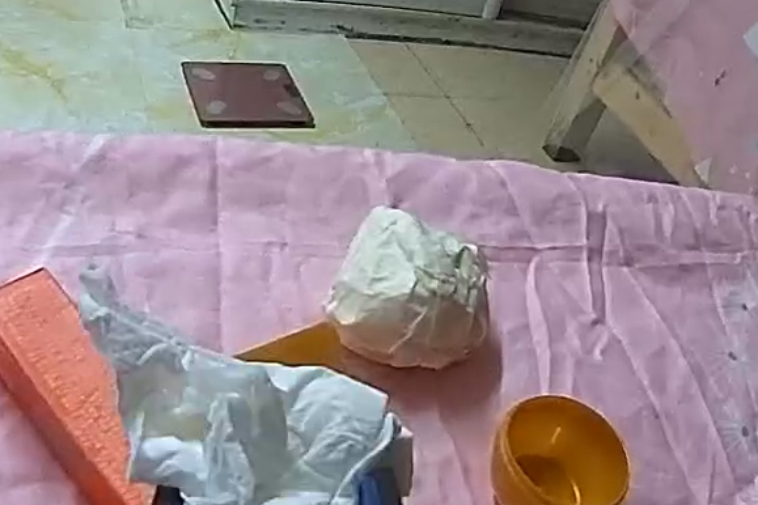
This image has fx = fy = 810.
Prompt: How do I get the white tissue @ <409, 291> to the location of the yellow bin @ <562, 467>? Answer in camera directions: left/right, up/down, forward/back. In inches, please. Positive means right and down and forward.
Response: +1.9, +2.1, -0.2

Prompt: Quick check: is the white tissue narrow enough for fingers that open to 1.4 in? True or false?
Response: false

